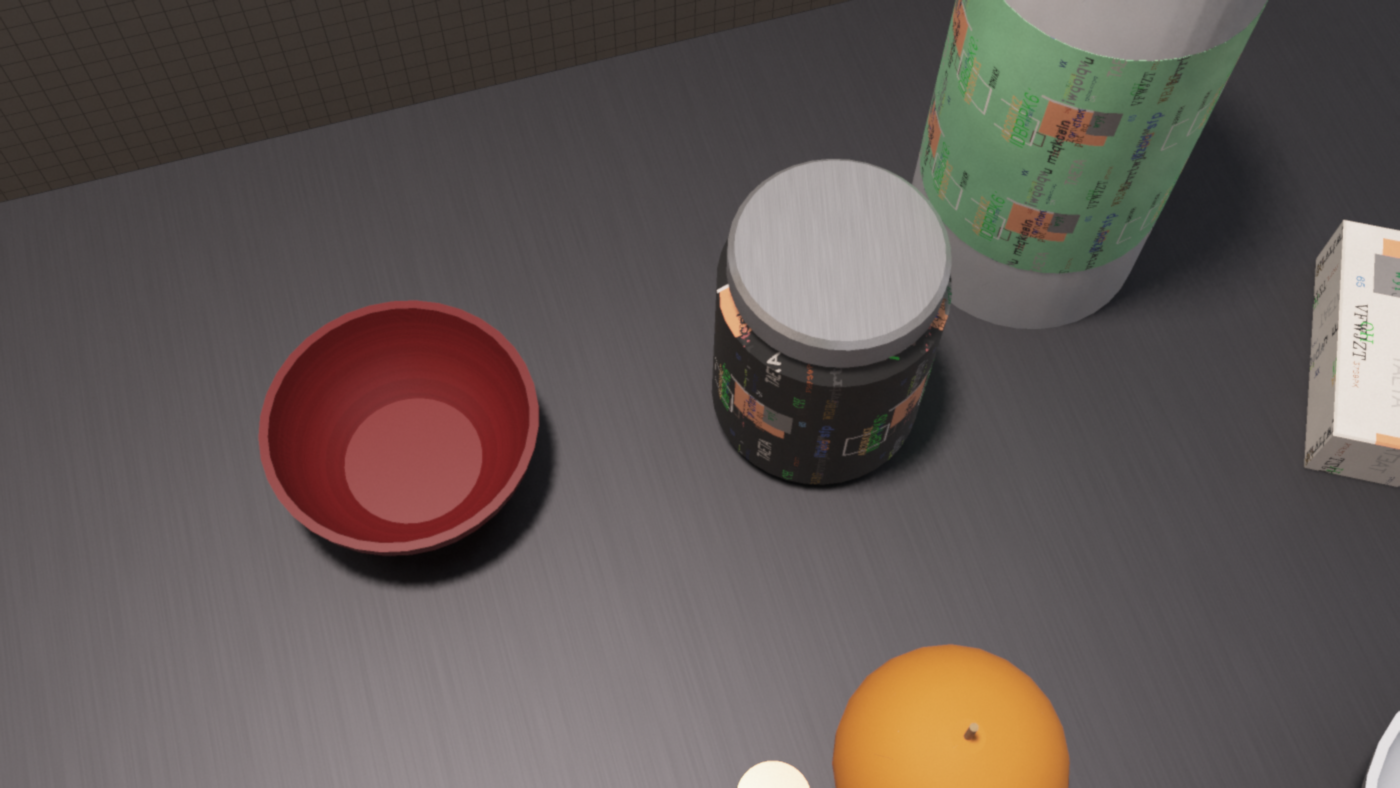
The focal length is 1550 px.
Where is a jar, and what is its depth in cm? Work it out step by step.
Pixel: (828, 319)
Edges: (715, 316), (944, 326)
Apparent span = sqrt((944 - 715)**2 + (326 - 316)**2) = 229 px
Actual span ~ 7.1 cm
Depth = focal length * actual span / apparent span = 1550 * 7.1 / 229 = 48.1 cm
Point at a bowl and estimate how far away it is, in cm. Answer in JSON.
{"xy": [399, 427], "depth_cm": 54.6}
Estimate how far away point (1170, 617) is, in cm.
52.2
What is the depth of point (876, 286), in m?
0.46
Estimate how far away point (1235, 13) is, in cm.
42.4
